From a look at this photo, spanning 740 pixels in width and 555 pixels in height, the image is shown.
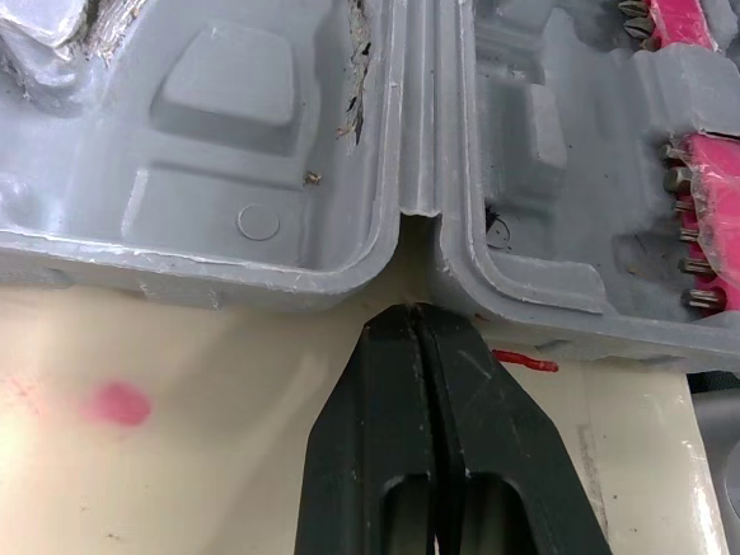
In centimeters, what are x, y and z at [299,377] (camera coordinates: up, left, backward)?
(-1.8, 1.3, -9.2)

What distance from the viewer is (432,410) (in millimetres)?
69

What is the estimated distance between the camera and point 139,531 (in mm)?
78

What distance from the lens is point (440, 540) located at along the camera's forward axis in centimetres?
6.3

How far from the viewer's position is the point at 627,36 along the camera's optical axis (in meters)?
0.142

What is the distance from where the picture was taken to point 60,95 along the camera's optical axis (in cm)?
9.2

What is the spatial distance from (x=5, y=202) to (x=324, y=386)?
2.39 inches

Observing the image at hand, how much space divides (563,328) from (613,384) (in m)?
0.036

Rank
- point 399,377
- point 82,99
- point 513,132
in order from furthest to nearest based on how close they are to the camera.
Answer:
point 513,132 → point 82,99 → point 399,377

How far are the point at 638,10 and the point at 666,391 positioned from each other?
4.15 inches

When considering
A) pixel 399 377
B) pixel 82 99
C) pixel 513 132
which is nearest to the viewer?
pixel 399 377

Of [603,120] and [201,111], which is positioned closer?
[201,111]

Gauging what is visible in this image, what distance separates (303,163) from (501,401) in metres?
0.060

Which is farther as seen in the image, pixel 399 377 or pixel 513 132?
pixel 513 132

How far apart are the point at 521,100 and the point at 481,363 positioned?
7.6cm

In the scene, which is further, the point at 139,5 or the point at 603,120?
the point at 603,120

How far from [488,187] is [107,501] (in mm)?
93

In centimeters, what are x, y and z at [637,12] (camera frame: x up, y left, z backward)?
(7.5, -7.6, -14.0)

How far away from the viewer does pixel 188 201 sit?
3.61 inches

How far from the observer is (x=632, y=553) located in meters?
0.101

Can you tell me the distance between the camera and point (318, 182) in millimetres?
99

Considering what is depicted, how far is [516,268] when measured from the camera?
8.8cm

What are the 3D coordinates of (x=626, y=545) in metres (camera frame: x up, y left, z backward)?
(-0.054, -0.051, -0.101)
